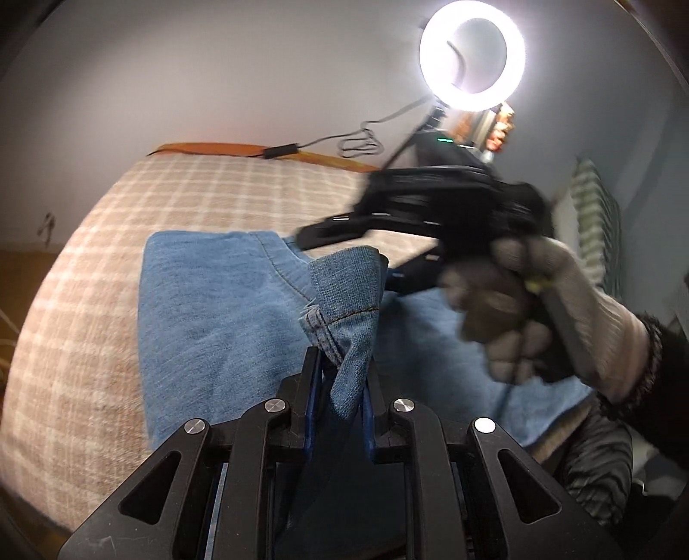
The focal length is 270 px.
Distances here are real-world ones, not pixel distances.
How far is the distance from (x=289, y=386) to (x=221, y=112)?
561mm

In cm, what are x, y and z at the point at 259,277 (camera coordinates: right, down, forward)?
(-6.9, -0.7, 22.1)

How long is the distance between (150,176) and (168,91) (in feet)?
0.82

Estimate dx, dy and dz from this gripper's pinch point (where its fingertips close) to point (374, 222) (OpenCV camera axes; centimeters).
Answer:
(2.1, -7.2, 1.8)

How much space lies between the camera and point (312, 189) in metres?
0.39

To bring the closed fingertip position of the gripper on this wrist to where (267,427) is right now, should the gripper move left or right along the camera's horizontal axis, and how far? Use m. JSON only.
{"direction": "left", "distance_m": 0.021}

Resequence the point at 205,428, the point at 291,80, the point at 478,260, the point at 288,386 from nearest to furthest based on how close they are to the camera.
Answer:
the point at 205,428, the point at 288,386, the point at 478,260, the point at 291,80

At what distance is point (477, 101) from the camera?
40.1 centimetres

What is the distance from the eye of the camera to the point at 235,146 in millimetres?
468

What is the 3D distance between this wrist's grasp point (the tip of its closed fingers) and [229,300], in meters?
0.11

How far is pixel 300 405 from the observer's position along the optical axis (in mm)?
80

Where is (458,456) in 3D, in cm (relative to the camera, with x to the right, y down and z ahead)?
(3.7, 5.3, 6.4)

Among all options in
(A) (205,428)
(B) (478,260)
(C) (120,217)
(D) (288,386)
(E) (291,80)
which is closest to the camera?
(A) (205,428)

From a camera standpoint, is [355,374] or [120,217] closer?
[355,374]

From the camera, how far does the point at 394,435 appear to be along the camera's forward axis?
0.235 feet

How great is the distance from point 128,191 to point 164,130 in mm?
266

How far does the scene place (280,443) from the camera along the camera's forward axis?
6.5cm

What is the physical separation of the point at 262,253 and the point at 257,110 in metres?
0.40

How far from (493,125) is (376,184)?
1.813 feet

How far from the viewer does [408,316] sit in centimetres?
24.0

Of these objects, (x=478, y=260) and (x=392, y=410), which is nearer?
(x=392, y=410)

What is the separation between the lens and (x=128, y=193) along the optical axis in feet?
0.86

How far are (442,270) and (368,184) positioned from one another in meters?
0.07

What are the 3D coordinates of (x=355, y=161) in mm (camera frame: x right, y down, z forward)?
(38, -283, 555)

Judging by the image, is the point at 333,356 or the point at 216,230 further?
the point at 216,230

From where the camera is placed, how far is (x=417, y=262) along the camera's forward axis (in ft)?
0.55

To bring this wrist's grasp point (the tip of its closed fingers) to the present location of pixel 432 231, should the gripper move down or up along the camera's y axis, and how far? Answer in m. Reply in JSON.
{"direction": "up", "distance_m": 0.065}
